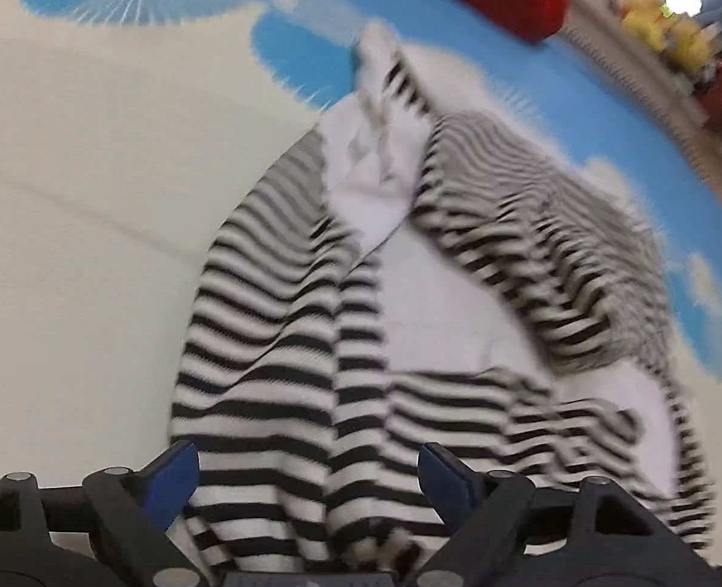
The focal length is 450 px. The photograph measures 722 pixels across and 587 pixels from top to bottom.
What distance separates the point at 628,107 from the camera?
3.125ft

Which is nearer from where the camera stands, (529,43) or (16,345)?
(16,345)

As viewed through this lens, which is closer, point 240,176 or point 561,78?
point 240,176

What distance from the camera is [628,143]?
765mm

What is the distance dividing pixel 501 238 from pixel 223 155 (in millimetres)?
209

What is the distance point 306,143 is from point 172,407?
0.219 metres

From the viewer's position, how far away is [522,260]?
1.058 feet

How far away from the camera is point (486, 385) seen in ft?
0.942

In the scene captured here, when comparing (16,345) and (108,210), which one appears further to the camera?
(108,210)

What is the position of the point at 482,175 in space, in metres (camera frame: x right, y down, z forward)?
(0.104, -0.101, 0.362)

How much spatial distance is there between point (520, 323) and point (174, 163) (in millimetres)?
279

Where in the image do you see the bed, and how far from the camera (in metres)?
(23, 211), 0.210 metres

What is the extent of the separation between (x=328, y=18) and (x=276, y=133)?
0.826ft

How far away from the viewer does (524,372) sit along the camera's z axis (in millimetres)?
310

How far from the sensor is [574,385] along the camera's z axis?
329 millimetres

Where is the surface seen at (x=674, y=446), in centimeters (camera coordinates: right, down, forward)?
(34.4, 15.0, 37.4)

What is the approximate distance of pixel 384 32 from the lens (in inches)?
17.61

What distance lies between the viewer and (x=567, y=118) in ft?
2.101
